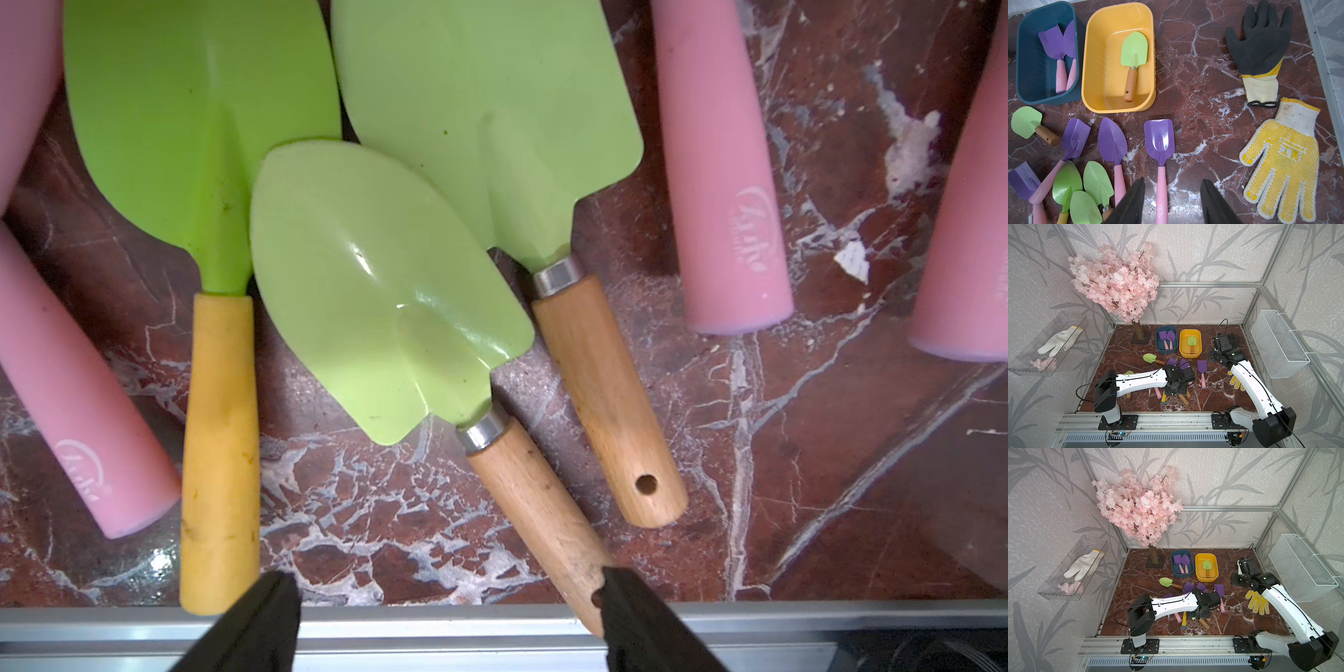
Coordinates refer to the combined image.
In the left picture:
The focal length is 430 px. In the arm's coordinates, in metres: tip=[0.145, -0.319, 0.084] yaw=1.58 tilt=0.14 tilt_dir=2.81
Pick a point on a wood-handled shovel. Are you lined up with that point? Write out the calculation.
Wood-handled shovel: at (486, 99)
Spot straight below the gripper: (437, 417)
Error right in the image ≈ 0.015 m
Error up in the image ≈ 0.103 m
Image right, in the arm's axes = (cos(yaw), sin(yaw)) = (cos(1.58), sin(1.58)) = (-0.009, 1.000)
Image up, in the arm's axes = (-sin(yaw), cos(yaw)) = (-1.000, -0.009)
Move = error right × image right + error up × image up = 0.015 × (-0.009, 1.000) + 0.103 × (-1.000, -0.009) = (-0.103, 0.014) m
New position = tip + move = (0.145, -0.319) + (-0.103, 0.014) = (0.042, -0.305) m
Length of the move = √((-0.103)² + 0.014²) = 0.104 m
Lined up (within 0.02 m)? 0.104 ≥ 0.02, so no
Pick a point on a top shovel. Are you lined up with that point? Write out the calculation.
Top shovel: at (386, 288)
Spot straight below the gripper: (437, 417)
Error right in the image ≈ -0.018 m
Error up in the image ≈ 0.050 m
Image right, in the arm's axes = (cos(yaw), sin(yaw)) = (cos(1.58), sin(1.58)) = (-0.009, 1.000)
Image up, in the arm's axes = (-sin(yaw), cos(yaw)) = (-1.000, -0.009)
Move = error right × image right + error up × image up = -0.018 × (-0.009, 1.000) + 0.050 × (-1.000, -0.009) = (-0.050, -0.018) m
New position = tip + move = (0.145, -0.319) + (-0.050, -0.018) = (0.095, -0.337) m
Length of the move = √((-0.050)² + (-0.018)²) = 0.053 m
Lined up (within 0.02 m)? 0.053 ≥ 0.02, so no
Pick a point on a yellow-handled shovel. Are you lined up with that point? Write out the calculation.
Yellow-handled shovel: at (208, 134)
Spot straight below the gripper: (437, 417)
Error right in the image ≈ -0.069 m
Error up in the image ≈ 0.094 m
Image right, in the arm's axes = (cos(yaw), sin(yaw)) = (cos(1.58), sin(1.58)) = (-0.009, 1.000)
Image up, in the arm's axes = (-sin(yaw), cos(yaw)) = (-1.000, -0.009)
Move = error right × image right + error up × image up = -0.069 × (-0.009, 1.000) + 0.094 × (-1.000, -0.009) = (-0.093, -0.070) m
New position = tip + move = (0.145, -0.319) + (-0.093, -0.070) = (0.052, -0.389) m
Length of the move = √((-0.093)² + (-0.070)²) = 0.116 m
Lined up (within 0.02 m)? 0.116 ≥ 0.02, so no
